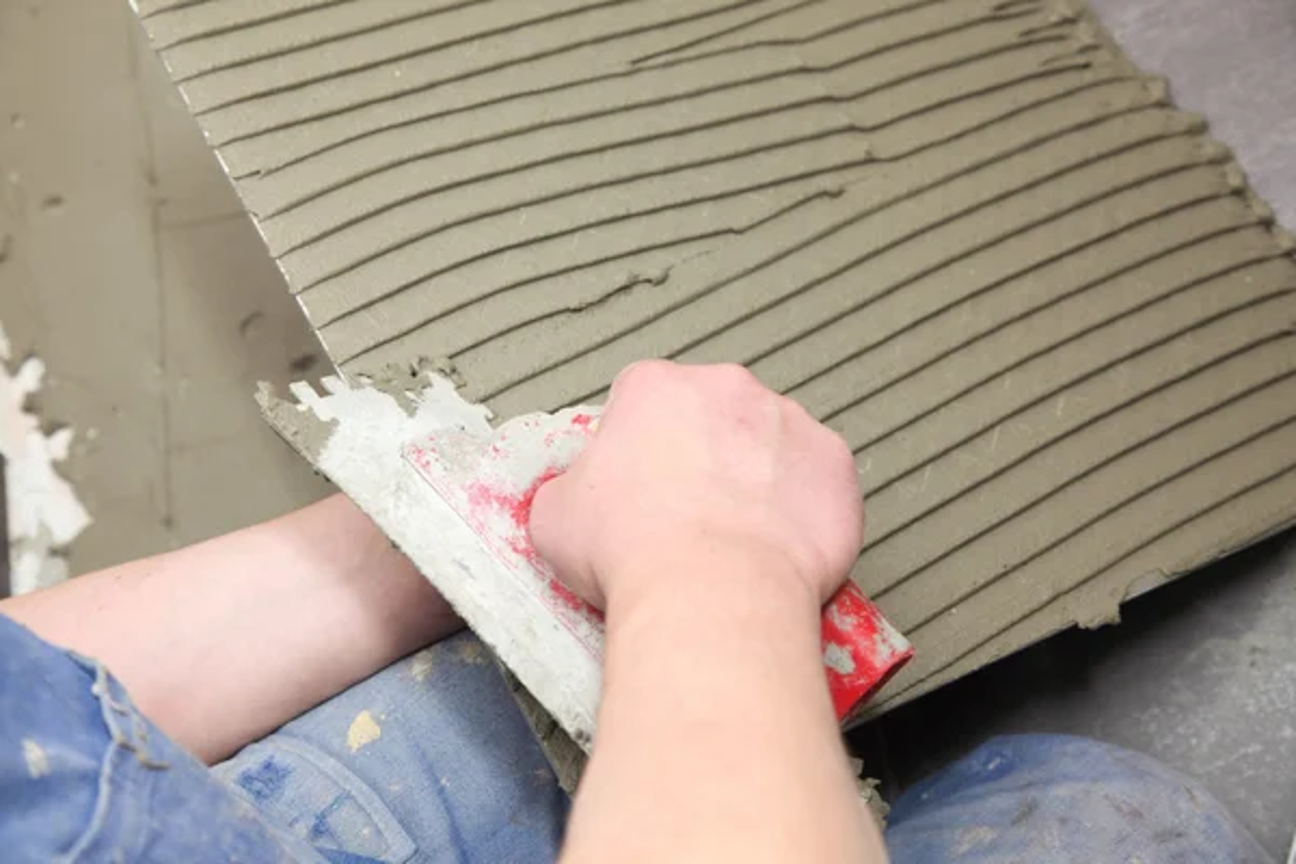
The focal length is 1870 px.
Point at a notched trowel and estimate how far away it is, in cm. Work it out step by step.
Location: (487, 530)
Endpoints: (260, 394), (856, 711)
Size in the image = √((856 − 260)² + (711 − 394)²) = 675 px
Physical size ≈ 23.3 cm
Depth = focal length × physical size ÷ size in the image = 1870 × 23.3 ÷ 675 = 64.5 cm
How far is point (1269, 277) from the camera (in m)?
0.812
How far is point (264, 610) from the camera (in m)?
0.678
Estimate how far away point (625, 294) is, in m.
0.757
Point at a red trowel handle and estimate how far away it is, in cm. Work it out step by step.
Location: (858, 651)
Endpoints: (852, 582), (858, 711)
Size in the image = √((858 − 852)² + (711 − 582)²) = 129 px
Physical size ≈ 4.4 cm
Depth = focal length × physical size ÷ size in the image = 1870 × 4.4 ÷ 129 = 63.8 cm
